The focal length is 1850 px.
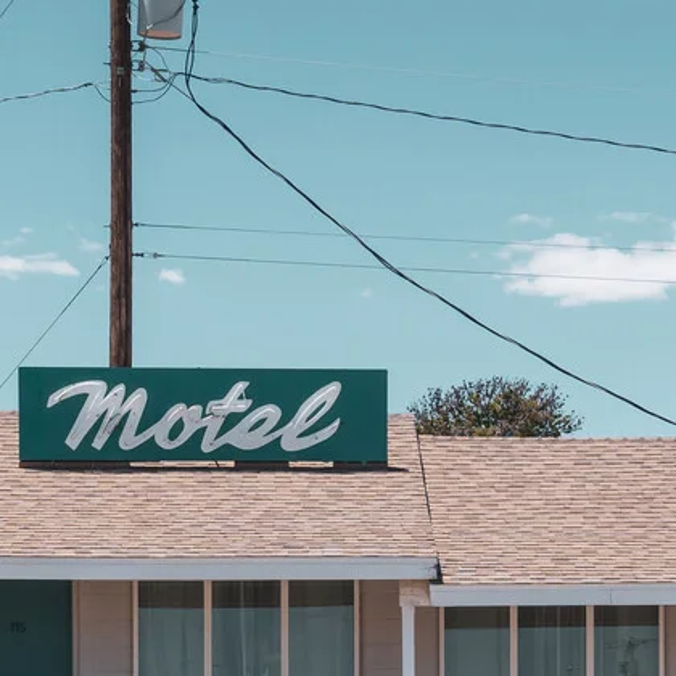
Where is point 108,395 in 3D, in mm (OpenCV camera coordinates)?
(-2177, 548, 17714)

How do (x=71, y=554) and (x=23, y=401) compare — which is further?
(x=23, y=401)

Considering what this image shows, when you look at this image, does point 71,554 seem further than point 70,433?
No

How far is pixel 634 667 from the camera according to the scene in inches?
646

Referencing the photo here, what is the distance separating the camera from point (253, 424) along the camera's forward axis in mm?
17611

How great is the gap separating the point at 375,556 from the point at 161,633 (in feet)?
8.27

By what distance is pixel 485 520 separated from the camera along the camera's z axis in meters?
17.0

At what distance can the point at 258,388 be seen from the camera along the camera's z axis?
17.6 metres

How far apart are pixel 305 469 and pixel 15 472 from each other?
108 inches

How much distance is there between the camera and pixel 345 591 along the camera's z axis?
1640 cm

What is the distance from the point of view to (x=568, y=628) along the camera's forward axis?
16513 millimetres

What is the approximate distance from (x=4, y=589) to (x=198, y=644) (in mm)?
1771

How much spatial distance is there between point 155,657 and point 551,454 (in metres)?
5.23

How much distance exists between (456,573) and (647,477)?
4.02m

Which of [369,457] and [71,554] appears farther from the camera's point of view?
[369,457]

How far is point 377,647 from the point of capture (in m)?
16.3

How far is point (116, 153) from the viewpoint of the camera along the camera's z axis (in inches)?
811

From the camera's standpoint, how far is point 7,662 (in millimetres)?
16265

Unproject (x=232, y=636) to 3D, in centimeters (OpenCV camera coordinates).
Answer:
(-93, 265, 1638)

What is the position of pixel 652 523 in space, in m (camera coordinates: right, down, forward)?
(2.90, 1.71, 16.92)

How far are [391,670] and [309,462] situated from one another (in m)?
2.50
